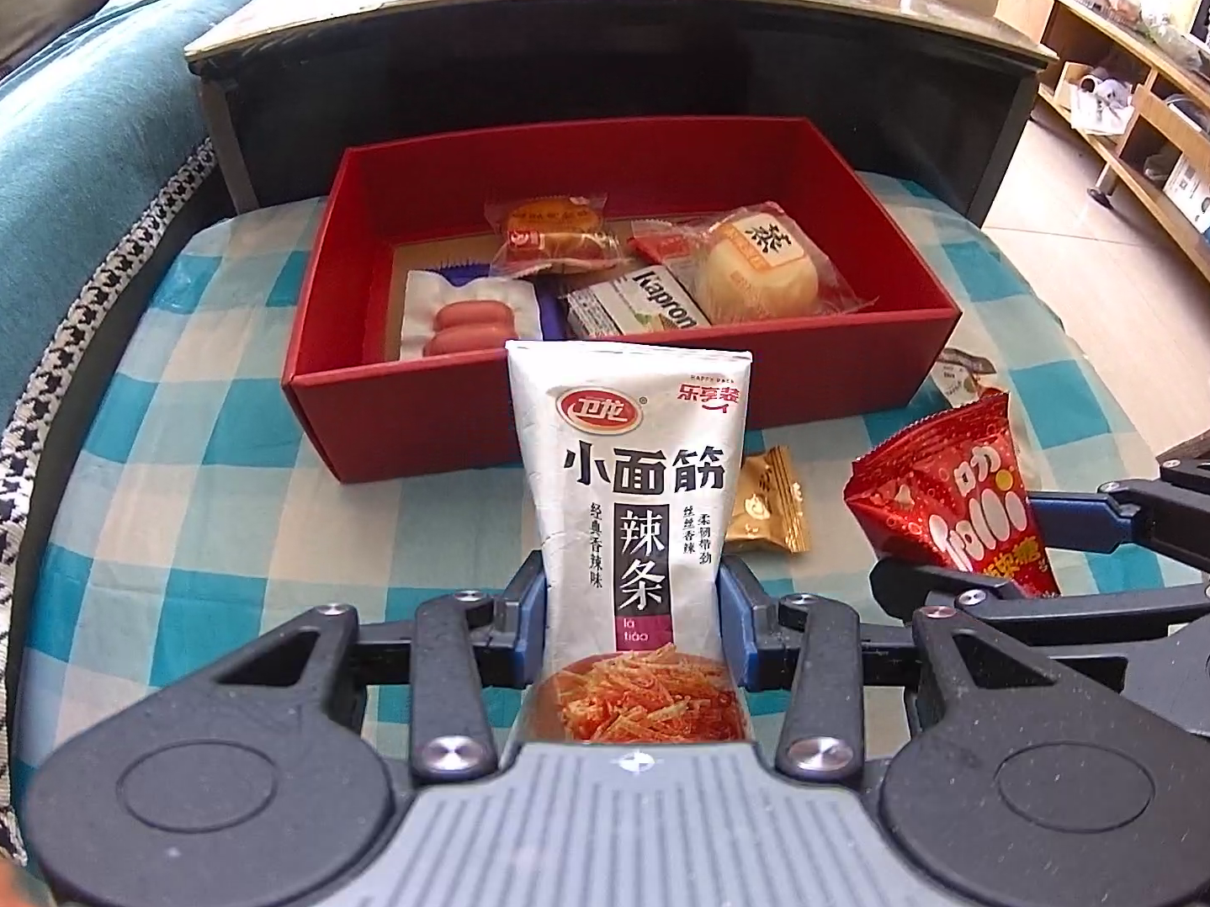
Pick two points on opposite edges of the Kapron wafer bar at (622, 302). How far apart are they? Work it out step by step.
True size: about 6.1 cm
Edge pixels: (566, 309), (688, 295)
Apparent size = sqrt((688 - 566)^2 + (309 - 295)^2) = 123 px
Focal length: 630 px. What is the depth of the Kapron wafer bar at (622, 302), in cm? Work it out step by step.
Depth = focal length * true size / apparent size = 630 * 6.1 / 123 = 31.2 cm
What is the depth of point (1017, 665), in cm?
7.4
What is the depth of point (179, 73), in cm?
32.1
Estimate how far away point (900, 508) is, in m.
0.17
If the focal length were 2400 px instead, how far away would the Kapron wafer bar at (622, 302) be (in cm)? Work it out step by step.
Depth = focal length * true size / apparent size = 2400 * 6.1 / 123 = 119.0 cm
